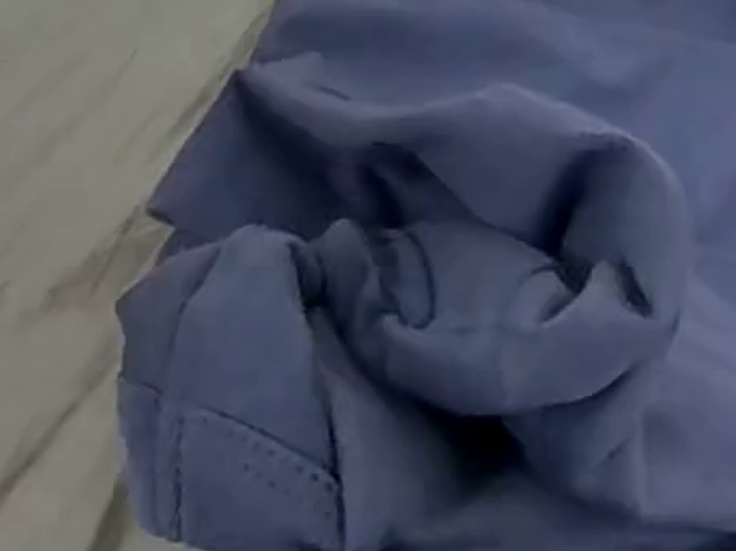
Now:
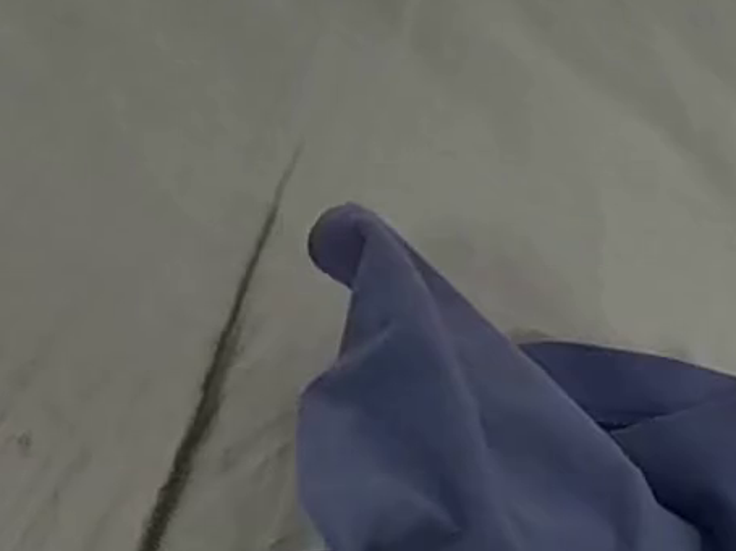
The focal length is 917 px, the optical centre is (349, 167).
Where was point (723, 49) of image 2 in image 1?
out of view
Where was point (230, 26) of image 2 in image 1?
out of view
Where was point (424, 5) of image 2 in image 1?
out of view
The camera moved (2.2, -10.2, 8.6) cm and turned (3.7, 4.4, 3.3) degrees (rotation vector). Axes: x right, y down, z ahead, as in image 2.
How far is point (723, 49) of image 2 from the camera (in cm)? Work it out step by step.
Match in image 1: out of view, so can't triangulate
Estimated depth: about 34.1 cm
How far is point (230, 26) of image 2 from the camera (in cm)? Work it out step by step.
Match in image 1: out of view, so can't triangulate
Estimated depth: about 29.9 cm
